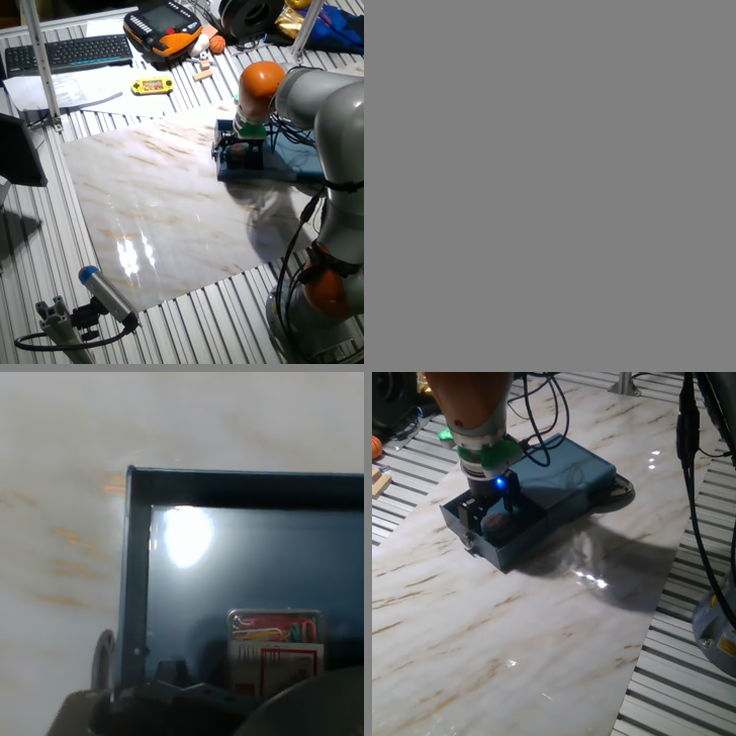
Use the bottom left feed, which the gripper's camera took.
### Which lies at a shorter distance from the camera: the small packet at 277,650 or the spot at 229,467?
The small packet at 277,650 is nearer.

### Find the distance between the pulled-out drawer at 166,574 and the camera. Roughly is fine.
It's roughly 27 centimetres from the lens.

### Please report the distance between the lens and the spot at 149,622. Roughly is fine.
Maybe 27 centimetres.

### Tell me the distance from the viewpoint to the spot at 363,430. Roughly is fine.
It's 28 centimetres away.

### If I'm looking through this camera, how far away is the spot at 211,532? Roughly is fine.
Close to 27 centimetres.

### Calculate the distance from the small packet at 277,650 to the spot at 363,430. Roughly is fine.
15 centimetres or so.

